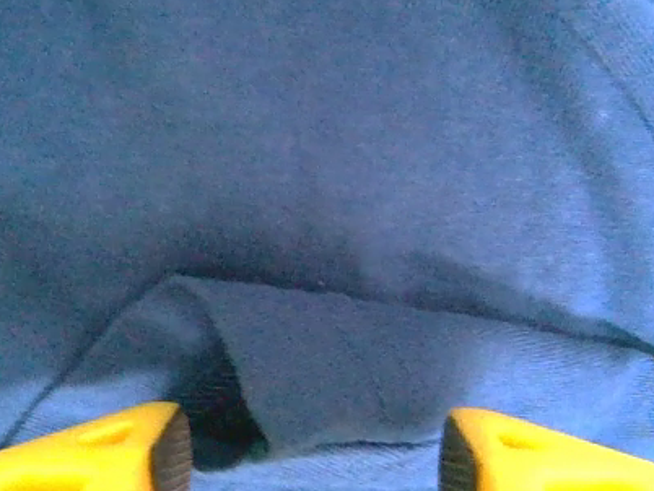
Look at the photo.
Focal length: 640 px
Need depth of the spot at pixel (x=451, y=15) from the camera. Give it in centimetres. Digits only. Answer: 10.1
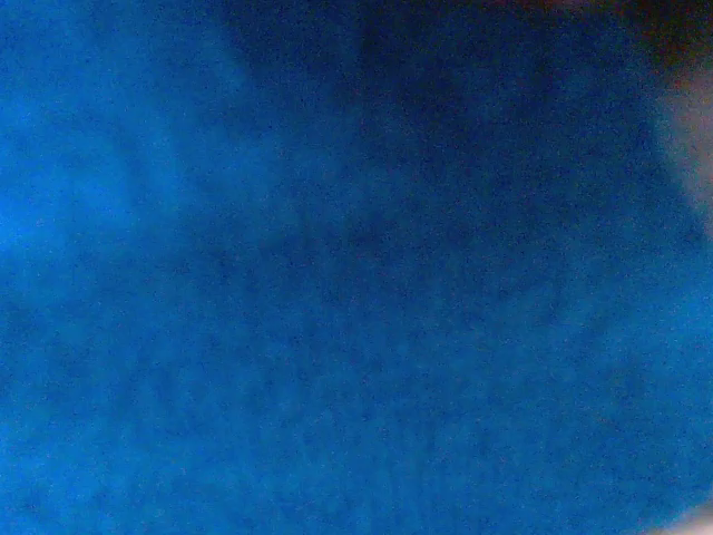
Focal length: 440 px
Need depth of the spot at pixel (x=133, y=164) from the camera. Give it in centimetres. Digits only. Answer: 1.8
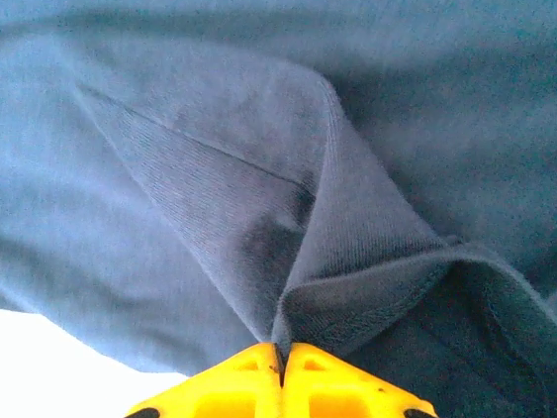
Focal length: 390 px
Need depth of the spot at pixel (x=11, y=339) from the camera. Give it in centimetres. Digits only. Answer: 17.4
